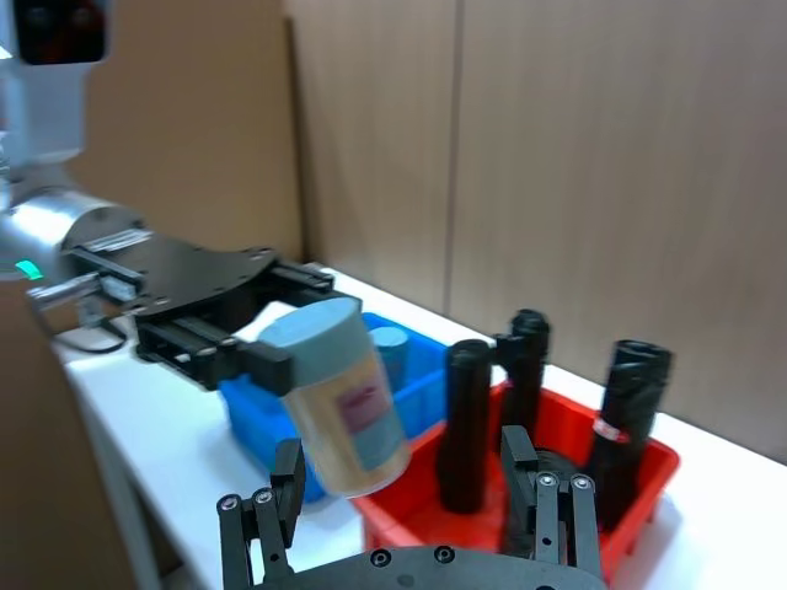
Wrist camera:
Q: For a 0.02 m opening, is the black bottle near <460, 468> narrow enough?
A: no
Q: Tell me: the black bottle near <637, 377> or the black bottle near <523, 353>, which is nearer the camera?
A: the black bottle near <637, 377>
